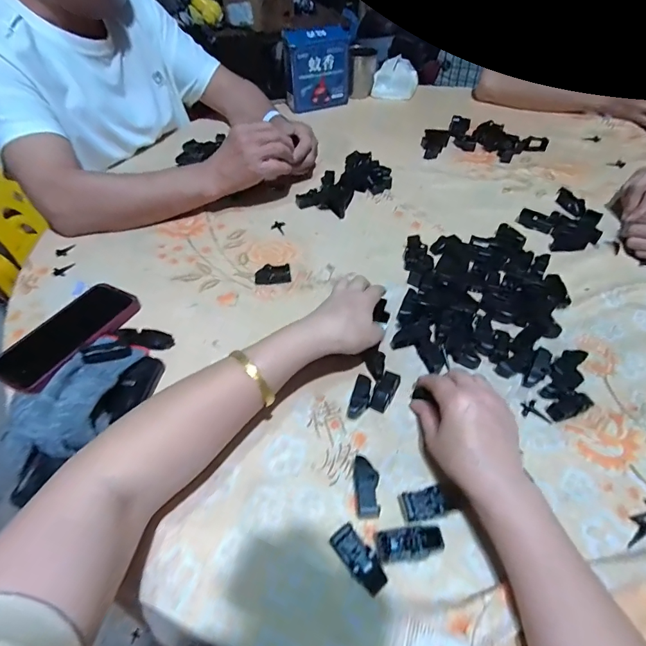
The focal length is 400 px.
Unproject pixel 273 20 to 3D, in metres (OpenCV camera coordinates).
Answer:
(-0.240, -1.456, 1.904)

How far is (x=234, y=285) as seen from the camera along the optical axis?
0.538m

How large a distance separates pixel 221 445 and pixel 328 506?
0.106 m

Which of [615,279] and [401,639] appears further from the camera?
[615,279]

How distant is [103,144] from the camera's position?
2.520 ft

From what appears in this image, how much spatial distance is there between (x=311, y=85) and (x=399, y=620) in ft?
3.253

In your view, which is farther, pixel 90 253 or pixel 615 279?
pixel 90 253

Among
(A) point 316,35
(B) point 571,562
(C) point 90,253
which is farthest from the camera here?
(A) point 316,35

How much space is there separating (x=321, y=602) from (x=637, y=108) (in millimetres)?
1097

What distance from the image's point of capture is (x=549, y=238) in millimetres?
577

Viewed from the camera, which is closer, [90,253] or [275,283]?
[275,283]

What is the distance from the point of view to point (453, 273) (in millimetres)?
517

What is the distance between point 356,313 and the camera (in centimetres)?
38.6

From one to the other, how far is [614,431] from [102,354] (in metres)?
0.518

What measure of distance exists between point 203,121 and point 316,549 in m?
0.964

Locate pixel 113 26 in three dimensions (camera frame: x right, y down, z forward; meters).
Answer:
(-0.388, -0.551, 0.734)

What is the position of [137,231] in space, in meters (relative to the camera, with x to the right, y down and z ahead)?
(-0.295, -0.145, 0.628)

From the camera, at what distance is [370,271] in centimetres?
54.2

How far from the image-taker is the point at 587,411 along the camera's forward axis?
39.5cm

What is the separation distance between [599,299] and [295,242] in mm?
411

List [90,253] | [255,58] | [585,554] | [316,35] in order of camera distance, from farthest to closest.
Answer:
1. [255,58]
2. [316,35]
3. [90,253]
4. [585,554]

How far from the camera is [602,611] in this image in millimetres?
250

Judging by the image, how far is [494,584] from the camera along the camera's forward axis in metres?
0.298
